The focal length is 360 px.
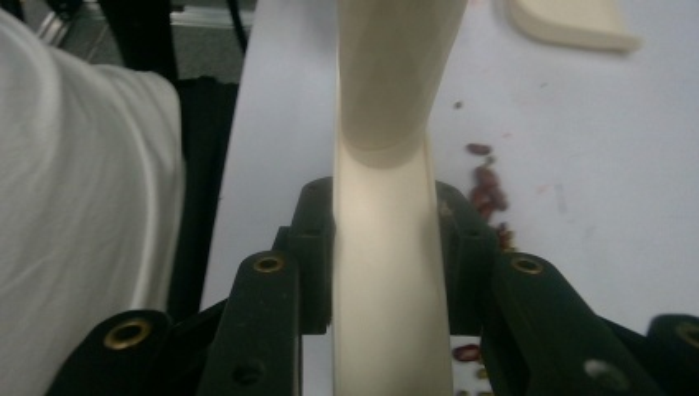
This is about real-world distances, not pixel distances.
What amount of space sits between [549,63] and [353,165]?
0.257 metres

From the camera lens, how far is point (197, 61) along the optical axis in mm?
1111

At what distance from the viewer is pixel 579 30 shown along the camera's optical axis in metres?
0.275

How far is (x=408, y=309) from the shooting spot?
0.080 m

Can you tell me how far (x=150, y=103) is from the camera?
278 millimetres

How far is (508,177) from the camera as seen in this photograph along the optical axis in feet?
0.742

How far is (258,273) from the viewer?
6.9 centimetres

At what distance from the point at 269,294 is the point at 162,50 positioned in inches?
17.75

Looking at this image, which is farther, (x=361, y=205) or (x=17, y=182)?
(x=17, y=182)

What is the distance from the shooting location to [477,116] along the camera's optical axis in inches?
9.73

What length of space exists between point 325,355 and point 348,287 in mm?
105

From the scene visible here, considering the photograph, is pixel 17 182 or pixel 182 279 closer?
pixel 17 182

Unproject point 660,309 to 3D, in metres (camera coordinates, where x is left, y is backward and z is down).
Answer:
(-0.170, -0.194, 0.061)

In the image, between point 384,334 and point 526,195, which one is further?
point 526,195

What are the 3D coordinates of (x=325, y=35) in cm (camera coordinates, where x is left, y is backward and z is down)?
(1.8, -27.4, -12.4)

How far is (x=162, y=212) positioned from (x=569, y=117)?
28.1 centimetres

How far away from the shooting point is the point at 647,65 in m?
0.287
